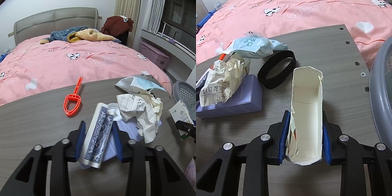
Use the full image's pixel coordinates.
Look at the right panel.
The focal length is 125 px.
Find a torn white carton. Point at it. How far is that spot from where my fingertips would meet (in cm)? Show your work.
Where the fingertips would meet: pixel (305, 117), depth ~ 12.9 cm
Torn white carton: pixel (307, 101), depth ~ 10.3 cm
Ahead = object depth - fingertip depth = 10.3 - 12.9 = -2.6 cm
Right of the fingertips ~ 0.2 cm
Down from the fingertips ~ -2.1 cm
Distance = sqrt(ahead**2 + right**2 + down**2) = sqrt((-2.6)**2 + 0.2**2 + (-2.1)**2) = 3.3 cm
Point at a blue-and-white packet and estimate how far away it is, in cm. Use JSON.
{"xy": [253, 46], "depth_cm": 14.2}
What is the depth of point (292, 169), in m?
0.117
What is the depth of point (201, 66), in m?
0.274
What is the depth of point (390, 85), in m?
0.271
